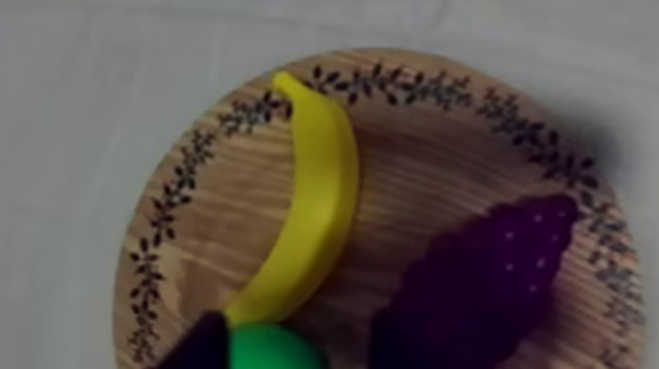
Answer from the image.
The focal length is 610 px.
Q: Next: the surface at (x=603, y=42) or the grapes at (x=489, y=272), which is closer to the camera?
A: grapes at (x=489, y=272)
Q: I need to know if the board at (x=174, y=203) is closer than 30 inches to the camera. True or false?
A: True
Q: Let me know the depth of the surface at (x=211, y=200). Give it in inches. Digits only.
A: 14.0
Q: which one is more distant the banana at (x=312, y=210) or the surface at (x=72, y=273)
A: surface at (x=72, y=273)
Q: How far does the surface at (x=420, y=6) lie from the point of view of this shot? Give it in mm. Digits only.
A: 343
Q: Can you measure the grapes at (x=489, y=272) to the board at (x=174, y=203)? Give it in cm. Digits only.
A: 19.4
